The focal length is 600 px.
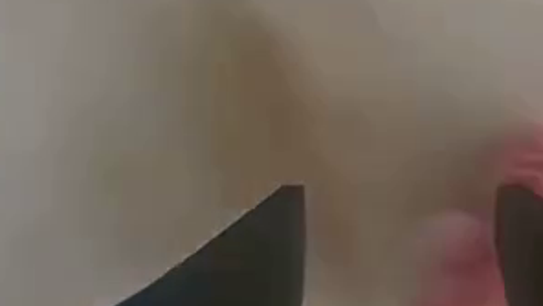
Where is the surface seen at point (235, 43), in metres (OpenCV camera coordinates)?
(-0.007, -0.023, 0.124)

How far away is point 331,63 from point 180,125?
3.4 cm

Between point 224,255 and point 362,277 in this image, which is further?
point 362,277

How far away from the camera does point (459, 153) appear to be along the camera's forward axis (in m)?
0.128

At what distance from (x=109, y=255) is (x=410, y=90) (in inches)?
2.84

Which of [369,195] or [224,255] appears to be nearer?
[224,255]

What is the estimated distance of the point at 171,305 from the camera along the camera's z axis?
0.067m

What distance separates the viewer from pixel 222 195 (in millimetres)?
129

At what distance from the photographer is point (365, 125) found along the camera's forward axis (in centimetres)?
12.7

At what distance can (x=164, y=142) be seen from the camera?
127 millimetres

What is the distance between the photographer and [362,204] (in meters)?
0.130

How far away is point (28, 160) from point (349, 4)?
7.3 centimetres

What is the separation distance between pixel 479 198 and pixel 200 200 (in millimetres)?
61

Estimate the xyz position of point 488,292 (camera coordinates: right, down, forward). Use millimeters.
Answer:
(50, 32, 133)

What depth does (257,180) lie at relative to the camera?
129 mm

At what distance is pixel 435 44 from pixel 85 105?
0.242ft

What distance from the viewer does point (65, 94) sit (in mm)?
126

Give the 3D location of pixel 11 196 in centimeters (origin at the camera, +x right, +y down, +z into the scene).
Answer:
(-5.2, 0.8, 12.9)

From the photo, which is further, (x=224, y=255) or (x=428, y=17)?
(x=428, y=17)

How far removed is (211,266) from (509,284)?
0.171 feet

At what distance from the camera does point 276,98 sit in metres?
0.126
